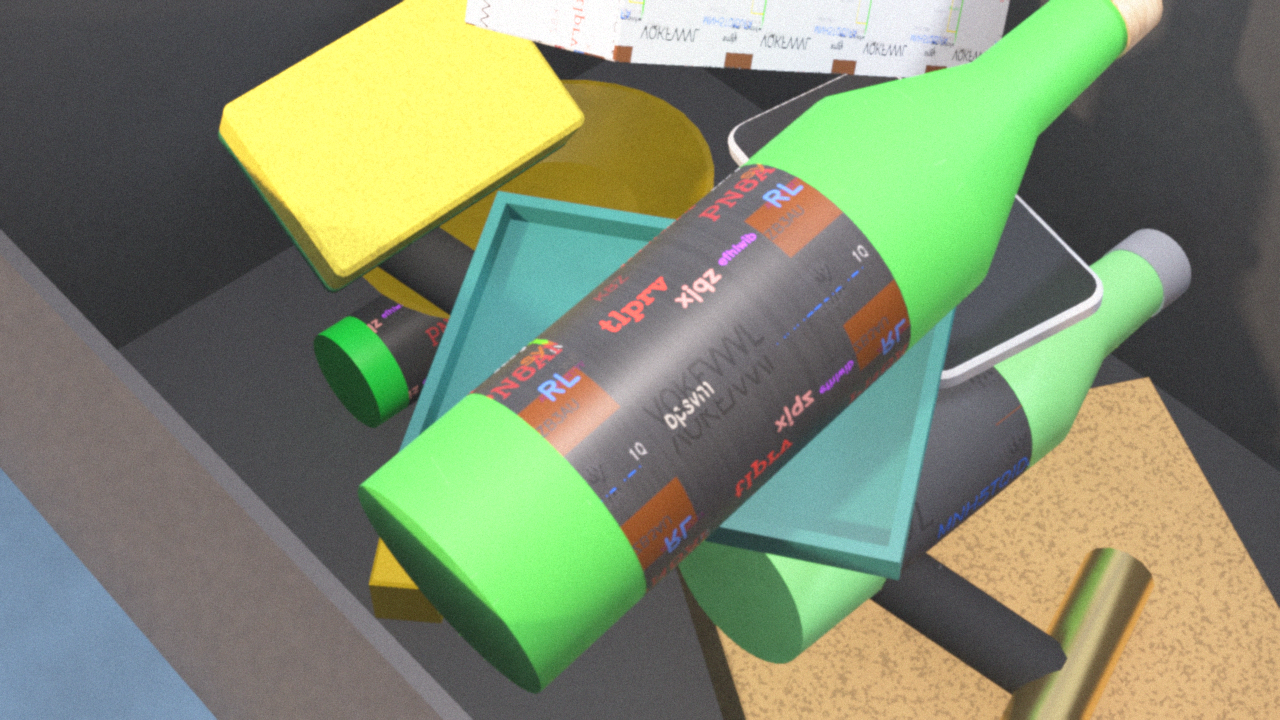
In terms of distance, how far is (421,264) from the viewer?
24.83 inches

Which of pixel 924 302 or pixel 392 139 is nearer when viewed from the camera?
pixel 924 302

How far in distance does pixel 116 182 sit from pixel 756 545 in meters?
0.334

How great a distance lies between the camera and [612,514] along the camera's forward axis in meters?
0.467

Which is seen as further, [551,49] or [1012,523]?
[551,49]

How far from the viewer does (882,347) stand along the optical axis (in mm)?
510

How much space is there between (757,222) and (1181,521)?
26.5 centimetres

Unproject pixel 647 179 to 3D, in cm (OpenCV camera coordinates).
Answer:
(0.3, -7.8, 75.9)

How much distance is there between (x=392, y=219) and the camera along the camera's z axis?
23.74 inches

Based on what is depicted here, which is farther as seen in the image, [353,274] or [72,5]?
[72,5]

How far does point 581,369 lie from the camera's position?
0.478m

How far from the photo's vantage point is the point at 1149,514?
67.5 cm

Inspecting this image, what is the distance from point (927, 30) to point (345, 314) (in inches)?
11.68

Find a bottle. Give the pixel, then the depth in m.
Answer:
(725, 346), 0.483 m

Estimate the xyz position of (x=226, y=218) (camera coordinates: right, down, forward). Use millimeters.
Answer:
(-183, -63, 777)

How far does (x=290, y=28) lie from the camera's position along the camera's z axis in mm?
737

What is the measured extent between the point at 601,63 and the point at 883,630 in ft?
1.250

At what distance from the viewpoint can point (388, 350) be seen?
72.3 cm
